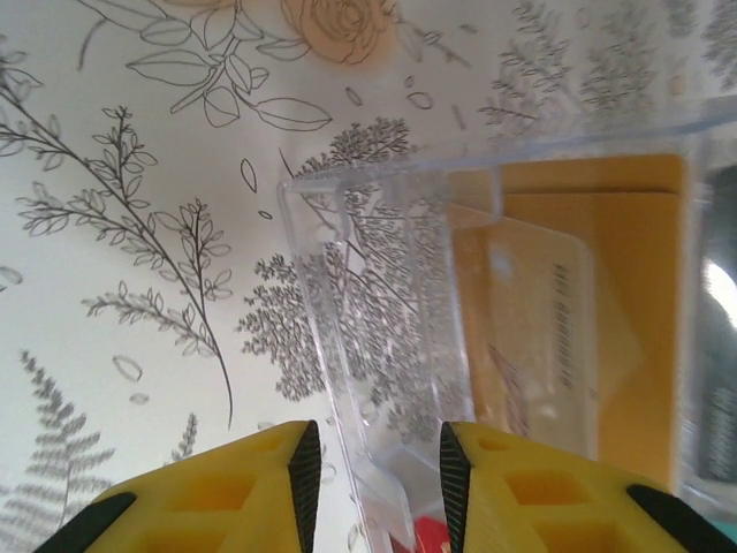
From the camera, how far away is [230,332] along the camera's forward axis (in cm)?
12.7

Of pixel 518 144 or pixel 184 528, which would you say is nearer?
pixel 184 528

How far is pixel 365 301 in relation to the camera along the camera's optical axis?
0.471 feet

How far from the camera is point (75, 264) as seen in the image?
10.6 centimetres

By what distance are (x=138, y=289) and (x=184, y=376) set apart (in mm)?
27

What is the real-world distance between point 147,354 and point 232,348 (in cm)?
2.2

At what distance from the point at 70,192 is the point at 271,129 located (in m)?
0.05

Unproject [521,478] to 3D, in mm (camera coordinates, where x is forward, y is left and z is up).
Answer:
(70, -23, -31)

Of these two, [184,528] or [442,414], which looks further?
[442,414]

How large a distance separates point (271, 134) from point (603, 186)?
0.08 m

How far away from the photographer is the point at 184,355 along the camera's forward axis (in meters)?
0.12

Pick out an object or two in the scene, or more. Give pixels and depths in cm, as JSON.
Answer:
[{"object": "tray wall", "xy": [346, 380], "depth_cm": 14.7}]

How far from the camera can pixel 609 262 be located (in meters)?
0.09

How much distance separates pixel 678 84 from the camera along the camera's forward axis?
0.19m

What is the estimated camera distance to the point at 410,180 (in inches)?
5.58

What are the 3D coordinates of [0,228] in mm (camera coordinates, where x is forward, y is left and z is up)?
(98, 82, 11)

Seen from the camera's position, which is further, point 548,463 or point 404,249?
point 404,249

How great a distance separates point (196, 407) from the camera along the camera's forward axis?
127mm
